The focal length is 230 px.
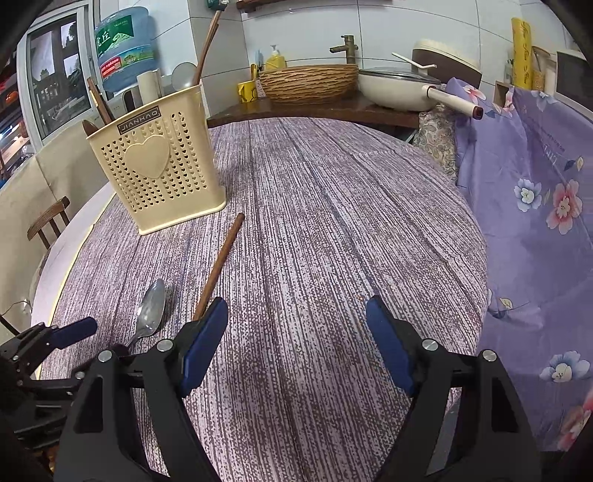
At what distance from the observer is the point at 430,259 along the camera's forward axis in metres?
0.18

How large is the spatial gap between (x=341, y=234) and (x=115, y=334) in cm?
24.9

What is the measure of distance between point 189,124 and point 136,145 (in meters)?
0.07

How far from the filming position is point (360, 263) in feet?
0.63

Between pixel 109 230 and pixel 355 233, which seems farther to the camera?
pixel 109 230

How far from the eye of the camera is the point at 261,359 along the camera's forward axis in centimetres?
14.2

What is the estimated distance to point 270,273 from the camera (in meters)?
0.20

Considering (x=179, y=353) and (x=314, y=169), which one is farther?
(x=314, y=169)

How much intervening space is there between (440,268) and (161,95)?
3.088 feet

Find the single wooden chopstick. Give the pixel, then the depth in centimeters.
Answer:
(221, 263), 20.6 centimeters

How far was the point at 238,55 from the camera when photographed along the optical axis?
0.84 m

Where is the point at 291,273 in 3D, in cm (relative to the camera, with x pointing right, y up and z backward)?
(-0.5, -3.0, -19.4)

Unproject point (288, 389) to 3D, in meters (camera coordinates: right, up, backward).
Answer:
(-0.005, -0.097, -0.124)

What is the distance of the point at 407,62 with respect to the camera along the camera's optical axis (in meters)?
0.72

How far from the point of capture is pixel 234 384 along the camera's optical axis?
12.8 centimetres

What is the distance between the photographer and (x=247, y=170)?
346 mm

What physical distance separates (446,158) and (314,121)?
41.6 centimetres

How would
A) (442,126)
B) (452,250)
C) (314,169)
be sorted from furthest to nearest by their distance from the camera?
(442,126) → (314,169) → (452,250)
